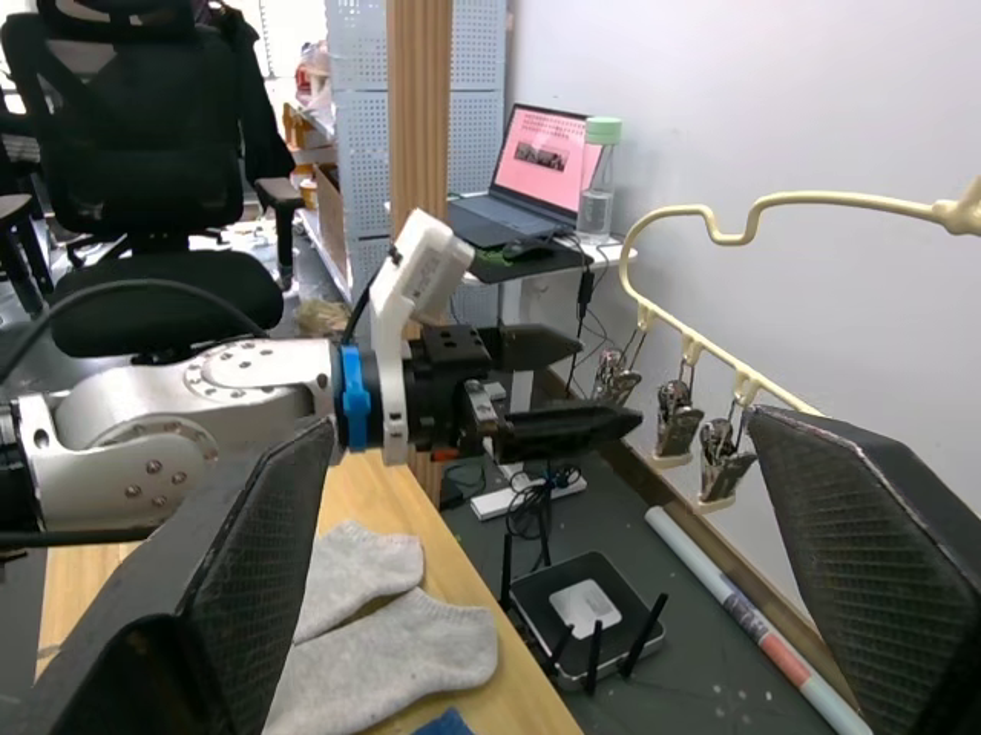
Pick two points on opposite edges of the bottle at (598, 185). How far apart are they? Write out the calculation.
Actual span ≈ 26.1 cm
Endpoints: (593, 243), (604, 117)
Span in the image = √((604 - 593)² + (243 - 117)²) = 126 px
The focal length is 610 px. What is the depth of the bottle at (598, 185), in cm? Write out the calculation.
Depth = focal length × actual span / span in the image = 610 × 26.1 / 126 = 126.4 cm
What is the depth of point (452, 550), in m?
0.491
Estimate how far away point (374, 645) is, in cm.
40.5
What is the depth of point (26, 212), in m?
1.351
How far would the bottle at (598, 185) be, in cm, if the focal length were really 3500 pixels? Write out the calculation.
Depth = focal length × actual span / span in the image = 3500 × 26.1 / 126 = 725.0 cm
